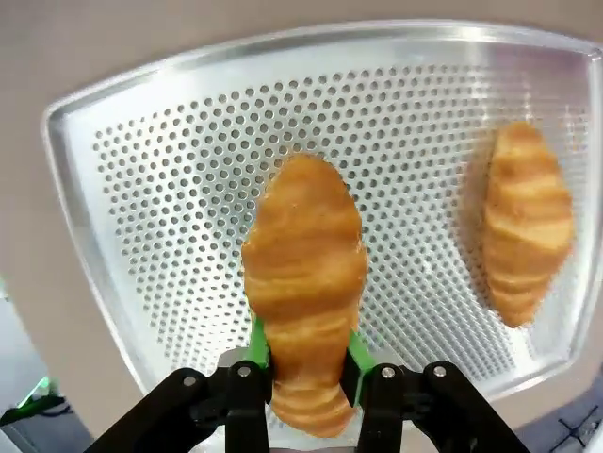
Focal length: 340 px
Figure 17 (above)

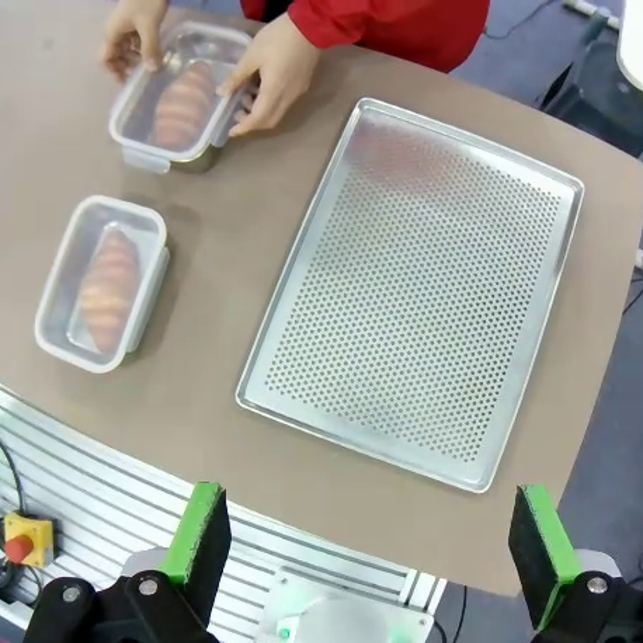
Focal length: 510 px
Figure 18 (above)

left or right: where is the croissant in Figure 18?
left

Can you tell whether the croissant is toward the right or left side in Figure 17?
right

